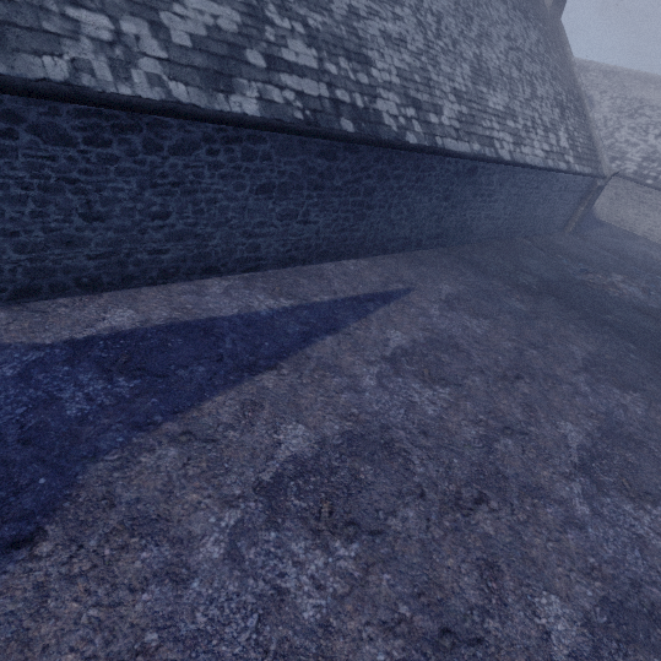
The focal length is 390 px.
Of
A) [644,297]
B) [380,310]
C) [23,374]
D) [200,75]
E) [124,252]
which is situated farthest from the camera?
[644,297]

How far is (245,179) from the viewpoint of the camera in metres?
6.93

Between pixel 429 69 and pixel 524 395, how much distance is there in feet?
27.9

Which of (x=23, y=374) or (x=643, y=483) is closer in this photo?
(x=23, y=374)

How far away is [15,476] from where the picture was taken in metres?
3.78

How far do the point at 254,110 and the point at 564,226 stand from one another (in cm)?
1900

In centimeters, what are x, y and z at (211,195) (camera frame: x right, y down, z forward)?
(-199, -226, 670)

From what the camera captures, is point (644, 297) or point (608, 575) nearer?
point (608, 575)

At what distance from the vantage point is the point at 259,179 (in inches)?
280

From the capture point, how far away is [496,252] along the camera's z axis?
1391cm

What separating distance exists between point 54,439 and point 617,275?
18.7m

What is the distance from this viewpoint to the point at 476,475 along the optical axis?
5159 millimetres

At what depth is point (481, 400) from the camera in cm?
654

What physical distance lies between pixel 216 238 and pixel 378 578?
5915 mm

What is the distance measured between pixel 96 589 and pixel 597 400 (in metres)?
8.28

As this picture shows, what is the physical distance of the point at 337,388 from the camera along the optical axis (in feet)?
19.4

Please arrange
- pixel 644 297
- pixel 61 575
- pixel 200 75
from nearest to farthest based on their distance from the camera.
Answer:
pixel 61 575 → pixel 200 75 → pixel 644 297

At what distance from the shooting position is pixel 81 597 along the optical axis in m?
3.14

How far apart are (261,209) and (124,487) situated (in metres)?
5.30

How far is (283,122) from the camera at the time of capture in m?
6.58

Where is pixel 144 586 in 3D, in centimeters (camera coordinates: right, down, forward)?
(-156, 215, 329)

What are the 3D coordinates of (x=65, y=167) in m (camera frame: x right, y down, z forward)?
(-3.42, -2.10, 5.20)

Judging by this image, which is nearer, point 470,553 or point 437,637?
point 437,637
